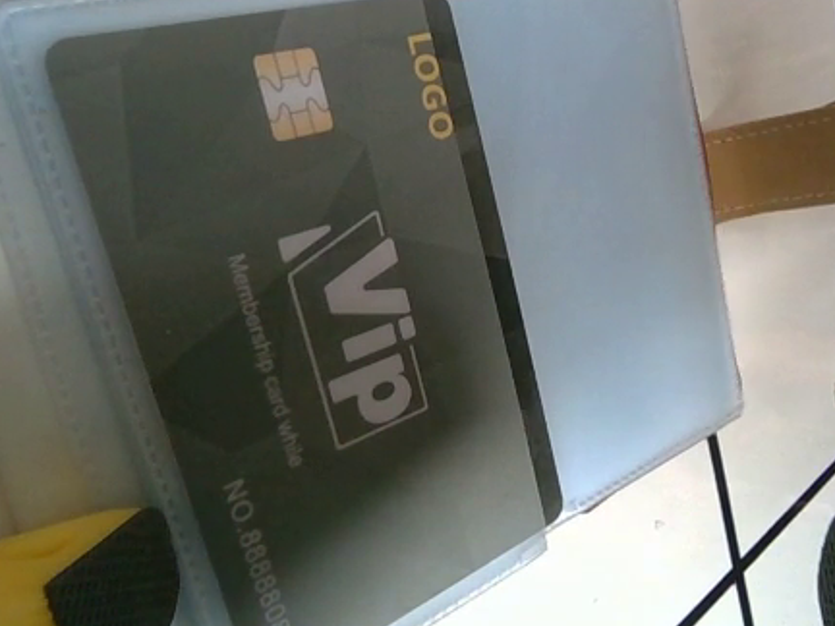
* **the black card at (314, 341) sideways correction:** 0.023 m to the left
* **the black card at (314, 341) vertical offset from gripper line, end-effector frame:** 0.021 m up
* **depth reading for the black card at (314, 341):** 0.097 m
